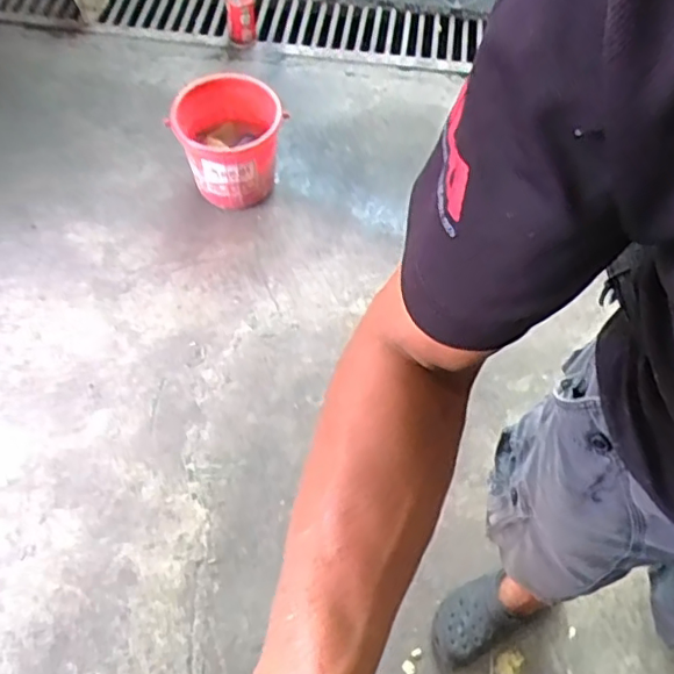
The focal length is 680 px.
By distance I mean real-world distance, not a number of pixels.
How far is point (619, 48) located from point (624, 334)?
333 millimetres

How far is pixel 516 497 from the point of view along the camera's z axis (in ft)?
2.496

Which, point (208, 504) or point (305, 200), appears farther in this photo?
point (305, 200)

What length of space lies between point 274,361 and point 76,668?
664mm

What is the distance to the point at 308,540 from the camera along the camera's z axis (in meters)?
0.334

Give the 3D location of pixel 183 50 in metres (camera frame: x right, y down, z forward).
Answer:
(-0.474, -0.882, 2.087)

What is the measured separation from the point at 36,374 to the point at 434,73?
1.453 m

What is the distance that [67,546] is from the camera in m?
1.242

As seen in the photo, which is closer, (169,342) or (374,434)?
(374,434)

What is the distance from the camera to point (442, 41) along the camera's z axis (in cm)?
221.5

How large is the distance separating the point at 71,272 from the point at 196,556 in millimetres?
691

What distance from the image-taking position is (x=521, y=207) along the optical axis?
0.269m

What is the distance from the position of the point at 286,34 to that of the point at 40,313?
150.9cm

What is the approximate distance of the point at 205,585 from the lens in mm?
1219

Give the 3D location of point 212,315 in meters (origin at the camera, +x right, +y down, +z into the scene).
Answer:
(-0.272, -0.047, 1.478)

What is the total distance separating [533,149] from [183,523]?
115.2 cm

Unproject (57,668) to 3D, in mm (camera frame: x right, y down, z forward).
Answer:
(-472, 560, 1144)

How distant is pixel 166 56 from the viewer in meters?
2.030

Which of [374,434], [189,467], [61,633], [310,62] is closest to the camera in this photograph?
[374,434]

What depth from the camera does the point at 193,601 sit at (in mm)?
1206

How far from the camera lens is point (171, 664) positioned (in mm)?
1150

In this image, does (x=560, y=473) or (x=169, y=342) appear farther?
(x=169, y=342)

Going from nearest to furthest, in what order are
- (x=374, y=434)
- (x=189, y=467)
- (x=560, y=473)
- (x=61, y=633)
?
(x=374, y=434) < (x=560, y=473) < (x=61, y=633) < (x=189, y=467)
